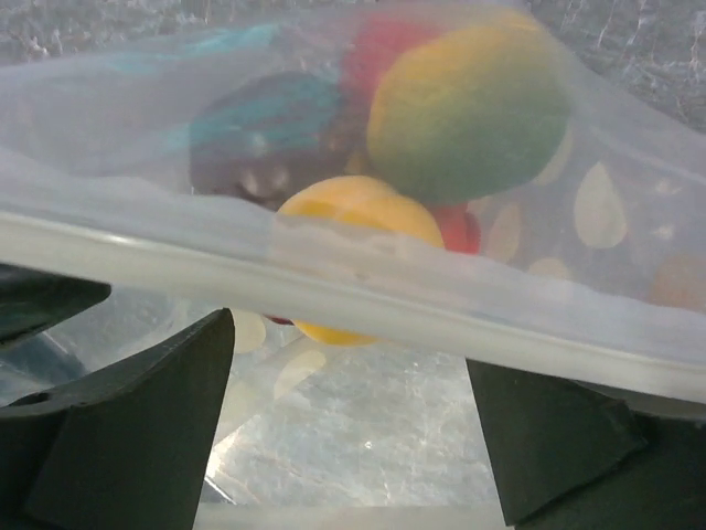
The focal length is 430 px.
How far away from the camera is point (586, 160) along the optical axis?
249 mm

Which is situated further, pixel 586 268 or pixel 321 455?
pixel 321 455

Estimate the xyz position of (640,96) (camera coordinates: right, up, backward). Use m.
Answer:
(0.158, 0.093, -0.234)

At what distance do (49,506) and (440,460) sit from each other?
0.276 m

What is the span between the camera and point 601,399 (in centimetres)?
7.3

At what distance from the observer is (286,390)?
1.079 feet

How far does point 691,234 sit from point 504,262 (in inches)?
3.99

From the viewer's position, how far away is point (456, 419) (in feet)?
0.953

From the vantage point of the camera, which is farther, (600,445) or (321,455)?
(321,455)

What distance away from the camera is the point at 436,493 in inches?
11.90

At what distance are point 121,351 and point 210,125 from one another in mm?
212

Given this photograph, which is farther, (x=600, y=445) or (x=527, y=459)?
(x=527, y=459)

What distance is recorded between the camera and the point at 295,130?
0.300 metres

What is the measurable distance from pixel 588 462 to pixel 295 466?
30.4 centimetres

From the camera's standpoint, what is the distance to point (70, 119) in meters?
0.361

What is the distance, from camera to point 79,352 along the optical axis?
0.392 metres

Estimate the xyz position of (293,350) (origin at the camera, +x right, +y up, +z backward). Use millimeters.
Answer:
(-44, -63, -322)
